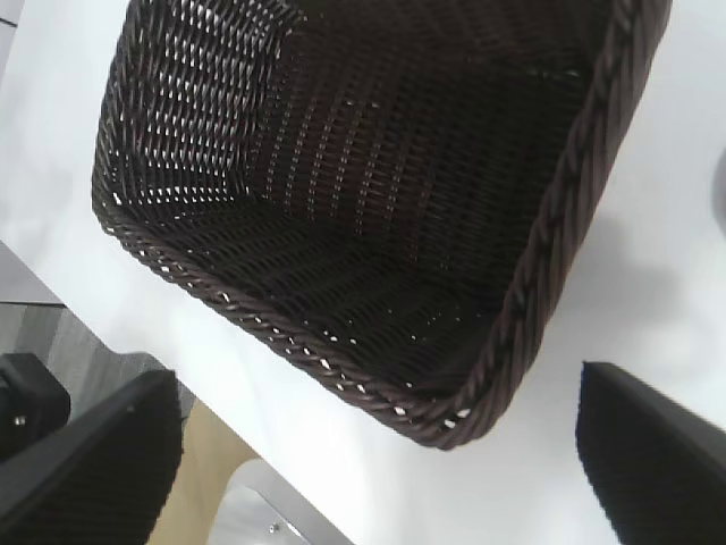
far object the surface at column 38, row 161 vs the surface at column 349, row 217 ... the surface at column 38, row 161
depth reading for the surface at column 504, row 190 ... 32.1 cm
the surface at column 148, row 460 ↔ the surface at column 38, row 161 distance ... 47.9 cm
